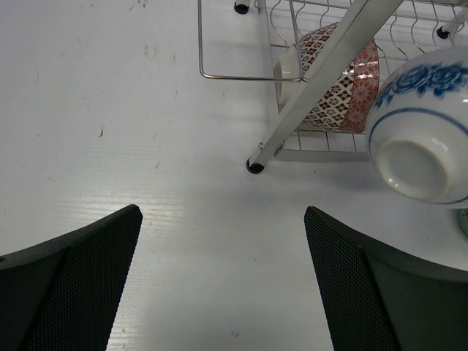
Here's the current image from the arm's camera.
Question: Which way, and how far, should the hand shift sideways to be centered on the blue-white bowl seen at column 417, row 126? Roughly is fine. Say it as you would aloud.
Answer: Right five inches

Question: Distance from the jaw tips to the blue-white bowl along the approach axis? Roughly is fine. Say it as you would aloud.
Answer: Two inches

